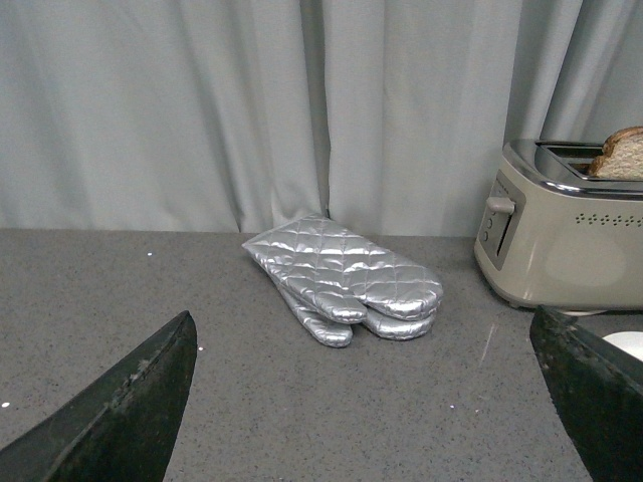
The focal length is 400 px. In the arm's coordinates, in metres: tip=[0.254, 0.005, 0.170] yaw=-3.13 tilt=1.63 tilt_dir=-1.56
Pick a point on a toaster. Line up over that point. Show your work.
Toaster: at (559, 240)
Going straight down, the gripper lands: below the image
Gap right in the image ≈ 0.271 m
Gap up in the image ≈ 0.330 m
Image right, in the arm's axes = (cos(yaw), sin(yaw)) = (cos(-3.13), sin(-3.13)) = (-1.000, -0.012)
Image up, in the arm's axes = (-sin(yaw), cos(yaw)) = (0.012, -1.000)
Move = gap right * image right + gap up * image up = 0.271 * (-1.000, -0.012) + 0.330 * (0.012, -1.000) = (-0.267, -0.333) m
Goal = tip + move = (0.254, 0.005) + (-0.267, -0.333) = (-0.013, -0.328) m
Length of the move = sqrt((-0.267)^2 + (-0.333)^2) = 0.427 m
Lined up already (within 0.02 m)? 0.427 >= 0.02, so no
